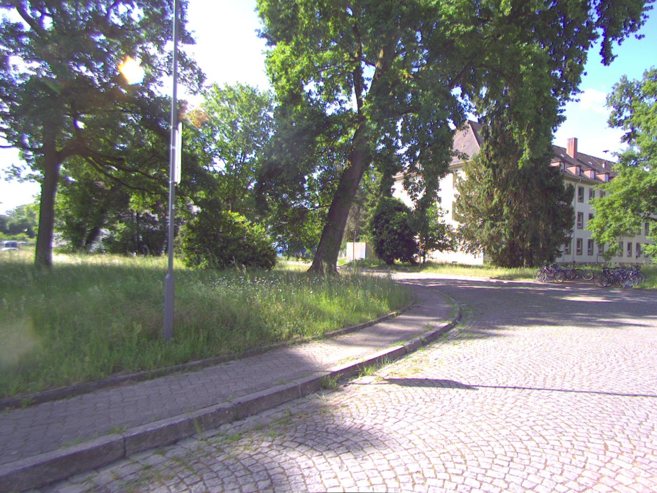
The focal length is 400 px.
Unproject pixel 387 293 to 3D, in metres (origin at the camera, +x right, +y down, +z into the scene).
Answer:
(1.65, 1.29, 11.27)

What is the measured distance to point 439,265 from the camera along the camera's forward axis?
33.8m

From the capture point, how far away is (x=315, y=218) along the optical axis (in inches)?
915

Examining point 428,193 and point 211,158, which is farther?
point 211,158

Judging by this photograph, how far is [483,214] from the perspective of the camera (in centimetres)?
3143

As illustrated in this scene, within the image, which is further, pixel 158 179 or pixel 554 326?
pixel 158 179

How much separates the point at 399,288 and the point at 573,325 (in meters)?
5.59

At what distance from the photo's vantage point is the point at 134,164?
20.5 m

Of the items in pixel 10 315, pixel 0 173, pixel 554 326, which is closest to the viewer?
pixel 10 315

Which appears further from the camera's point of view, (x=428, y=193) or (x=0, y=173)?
(x=0, y=173)

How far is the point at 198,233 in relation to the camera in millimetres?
23893

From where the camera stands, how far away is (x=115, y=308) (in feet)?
20.3

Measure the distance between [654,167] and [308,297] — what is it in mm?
39010

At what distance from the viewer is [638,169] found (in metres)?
38.4

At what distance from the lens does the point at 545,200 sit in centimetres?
2998

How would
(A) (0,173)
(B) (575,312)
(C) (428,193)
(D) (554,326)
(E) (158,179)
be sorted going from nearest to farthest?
1. (D) (554,326)
2. (B) (575,312)
3. (C) (428,193)
4. (E) (158,179)
5. (A) (0,173)

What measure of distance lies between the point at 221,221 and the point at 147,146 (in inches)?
223

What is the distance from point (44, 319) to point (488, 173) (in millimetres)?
31950

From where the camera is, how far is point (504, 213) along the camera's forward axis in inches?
1198

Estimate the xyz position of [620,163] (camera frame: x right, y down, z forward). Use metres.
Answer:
(27.56, -7.53, 36.52)

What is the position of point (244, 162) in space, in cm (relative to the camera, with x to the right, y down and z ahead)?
(-771, -739, 3787)

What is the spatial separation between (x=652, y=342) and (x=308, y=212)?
1763cm

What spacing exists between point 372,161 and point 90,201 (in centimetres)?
3779
